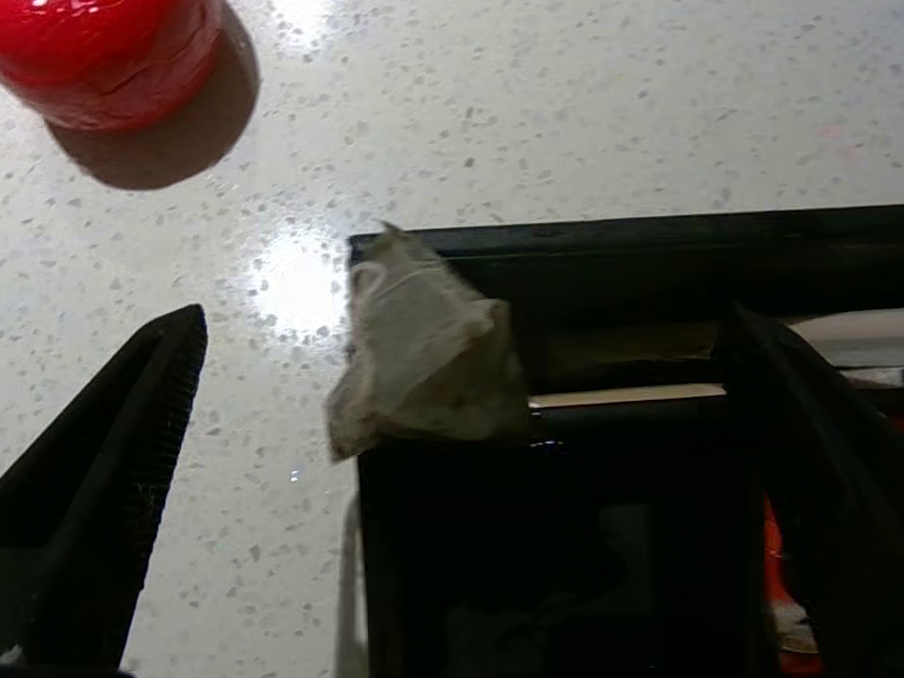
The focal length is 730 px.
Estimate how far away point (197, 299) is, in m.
0.240
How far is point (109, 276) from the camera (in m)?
0.243
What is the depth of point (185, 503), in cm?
23.1
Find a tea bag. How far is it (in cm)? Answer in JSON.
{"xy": [431, 385], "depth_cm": 12.3}
